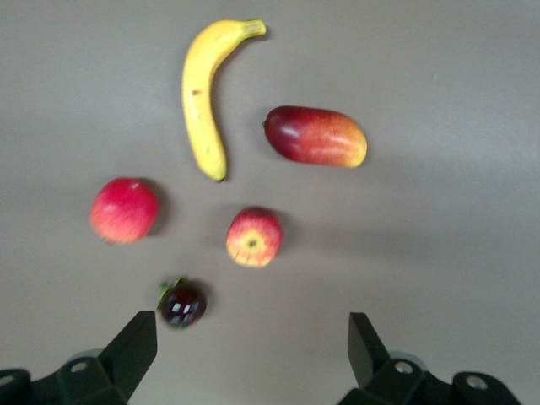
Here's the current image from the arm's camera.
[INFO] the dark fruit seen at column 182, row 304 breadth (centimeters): 5.8
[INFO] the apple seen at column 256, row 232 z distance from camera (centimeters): 37.7
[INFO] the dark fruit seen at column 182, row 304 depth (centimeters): 41.8
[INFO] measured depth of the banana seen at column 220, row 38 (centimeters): 36.7
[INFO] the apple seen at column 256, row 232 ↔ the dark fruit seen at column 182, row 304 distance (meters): 0.142
